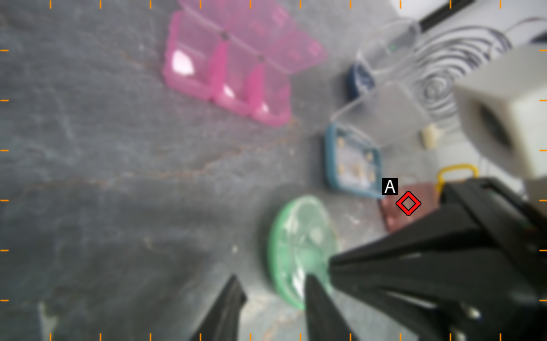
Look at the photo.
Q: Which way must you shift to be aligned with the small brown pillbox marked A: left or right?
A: right
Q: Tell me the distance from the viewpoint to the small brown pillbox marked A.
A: approximately 27.7 cm
